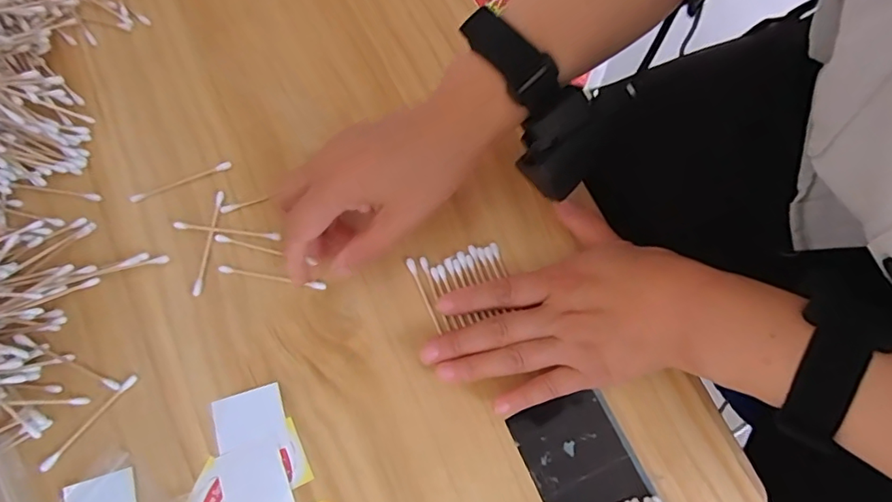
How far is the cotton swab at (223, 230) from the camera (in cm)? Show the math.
Opposite edges: (172, 224), (280, 237)
Real span ≈ 7.3 cm
Apparent span = sqrt((280 - 172)^2 + (237 - 224)^2) = 109 px
Focal length ≈ 510 px
Depth = focal length * real span / apparent span = 510 * 7.3 / 109 = 34.2 cm
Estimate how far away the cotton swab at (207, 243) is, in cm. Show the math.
Opposite edges: (222, 190), (195, 296)
Real span ≈ 7.3 cm
Apparent span = sqrt((222 - 195)^2 + (296 - 190)^2) = 109 px
Depth = focal length * real span / apparent span = 510 * 7.3 / 109 = 34.2 cm
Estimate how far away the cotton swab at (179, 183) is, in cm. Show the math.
Opposite edges: (129, 200), (232, 164)
Real span ≈ 7.6 cm
Apparent span = sqrt((232 - 129)^2 + (200 - 164)^2) = 109 px
Depth = focal length * real span / apparent span = 510 * 7.6 / 109 = 35.6 cm
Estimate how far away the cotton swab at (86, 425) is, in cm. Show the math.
Opposite edges: (40, 472), (136, 375)
Real span ≈ 8.4 cm
Apparent span = sqrt((136 - 40)^2 + (472 - 375)^2) = 136 px
Depth = focal length * real span / apparent span = 510 * 8.4 / 136 = 31.5 cm
